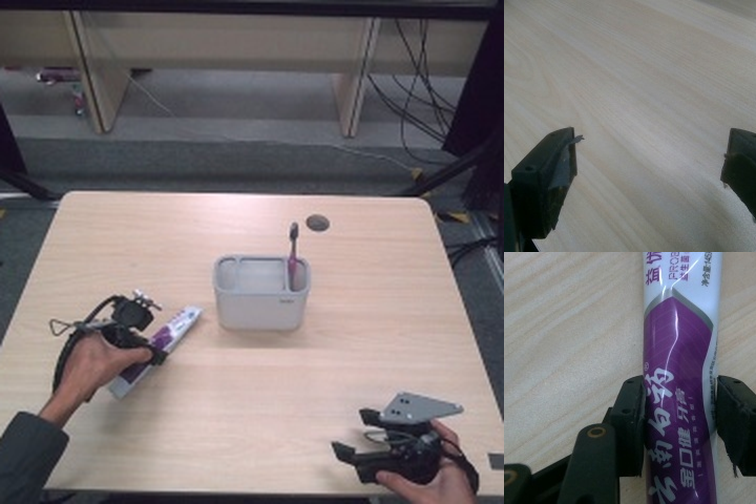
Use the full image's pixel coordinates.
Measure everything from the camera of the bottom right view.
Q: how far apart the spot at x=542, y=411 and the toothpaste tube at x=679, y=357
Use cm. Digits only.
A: 7.2
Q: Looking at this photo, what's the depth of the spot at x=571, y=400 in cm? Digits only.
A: 11.5
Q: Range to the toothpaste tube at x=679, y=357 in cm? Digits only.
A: 8.1
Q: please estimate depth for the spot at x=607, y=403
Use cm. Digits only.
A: 11.3
